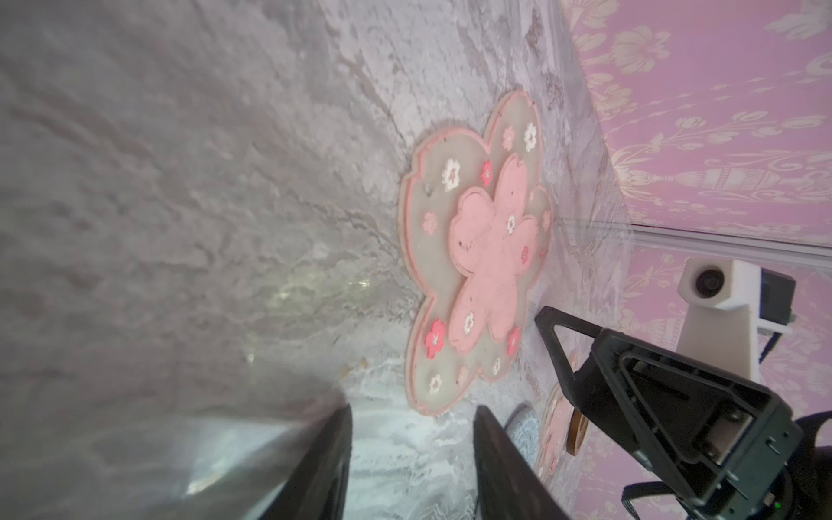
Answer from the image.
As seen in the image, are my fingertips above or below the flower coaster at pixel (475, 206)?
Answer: The fingertips appear below the flower coaster at pixel (475, 206) in the image.
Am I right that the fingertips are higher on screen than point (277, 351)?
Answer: No.
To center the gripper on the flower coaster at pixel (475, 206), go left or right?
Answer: My answer: right.
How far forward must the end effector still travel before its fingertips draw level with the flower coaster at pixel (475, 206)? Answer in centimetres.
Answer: Approx. 6.7 centimetres.
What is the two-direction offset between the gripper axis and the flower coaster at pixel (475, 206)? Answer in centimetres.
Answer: Move the gripper 3.0 centimetres right and 4.6 centimetres up.
